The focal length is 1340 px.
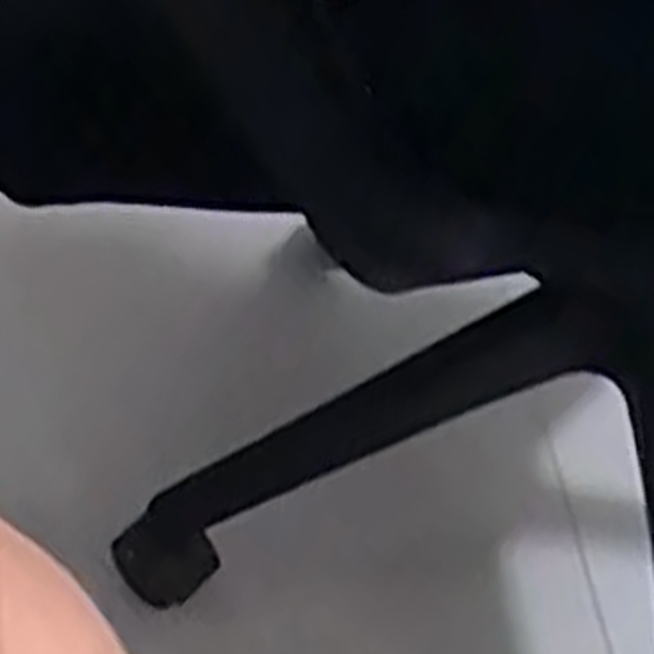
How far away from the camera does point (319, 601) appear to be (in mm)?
796

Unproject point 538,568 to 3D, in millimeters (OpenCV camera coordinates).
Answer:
(128, 146, 805)

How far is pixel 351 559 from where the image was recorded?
2.620 ft

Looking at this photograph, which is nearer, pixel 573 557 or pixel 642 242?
pixel 642 242

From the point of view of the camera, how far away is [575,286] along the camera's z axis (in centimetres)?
74.0

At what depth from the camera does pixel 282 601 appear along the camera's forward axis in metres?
0.797

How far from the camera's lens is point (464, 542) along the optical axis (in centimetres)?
78.6

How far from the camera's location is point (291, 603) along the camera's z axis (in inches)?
31.36

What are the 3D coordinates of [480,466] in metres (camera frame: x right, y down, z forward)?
(0.091, 0.082, 0.790)

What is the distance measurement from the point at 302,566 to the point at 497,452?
13.7 cm

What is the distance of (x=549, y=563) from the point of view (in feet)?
2.638

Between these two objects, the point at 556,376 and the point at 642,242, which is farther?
the point at 556,376

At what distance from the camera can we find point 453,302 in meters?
0.900

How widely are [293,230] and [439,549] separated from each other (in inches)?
11.51

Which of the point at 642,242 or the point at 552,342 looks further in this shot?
the point at 552,342

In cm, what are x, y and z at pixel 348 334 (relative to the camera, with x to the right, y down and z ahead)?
(1.5, 0.5, 94.9)

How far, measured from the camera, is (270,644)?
78.8 centimetres

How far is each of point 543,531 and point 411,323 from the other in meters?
0.180

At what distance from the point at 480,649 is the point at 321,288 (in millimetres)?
307

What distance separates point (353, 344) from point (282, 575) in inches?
8.11

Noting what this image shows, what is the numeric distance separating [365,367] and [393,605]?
21.0cm
